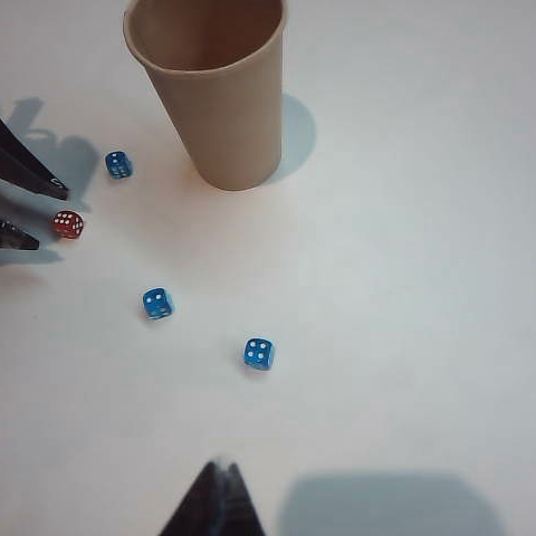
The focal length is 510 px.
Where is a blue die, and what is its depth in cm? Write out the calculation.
Position in the image: (258, 348)
Edge pixels: (256, 369), (261, 338)
Size in the image = sqrt((261 - 256)^2 + (369 - 338)^2) = 31 px
Physical size: about 1.4 cm
Distance from the camera = focal length * physical size / size in the image = 510 * 1.4 / 31 = 23.0 cm
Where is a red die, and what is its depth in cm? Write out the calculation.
Position in the image: (67, 222)
Edge pixels: (53, 221), (83, 227)
Size in the image = sqrt((83 - 53)^2 + (227 - 221)^2) = 31 px
Physical size: about 1.6 cm
Distance from the camera = focal length * physical size / size in the image = 510 * 1.6 / 31 = 26.3 cm
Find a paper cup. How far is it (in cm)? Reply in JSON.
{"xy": [209, 55], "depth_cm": 27.5}
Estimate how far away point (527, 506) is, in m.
0.203
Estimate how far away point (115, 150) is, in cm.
32.2
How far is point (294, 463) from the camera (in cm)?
22.0
